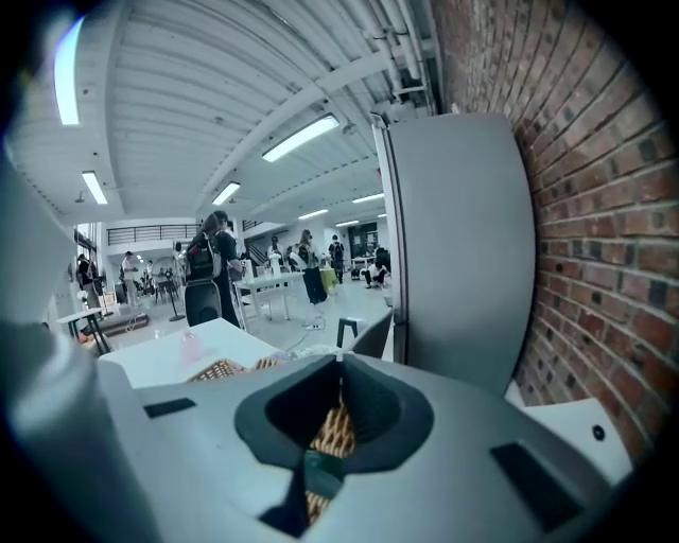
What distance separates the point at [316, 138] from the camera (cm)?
around 215cm
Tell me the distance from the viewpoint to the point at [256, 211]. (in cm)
around 452cm
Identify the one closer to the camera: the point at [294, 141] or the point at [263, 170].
the point at [294, 141]
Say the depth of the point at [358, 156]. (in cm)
around 282cm
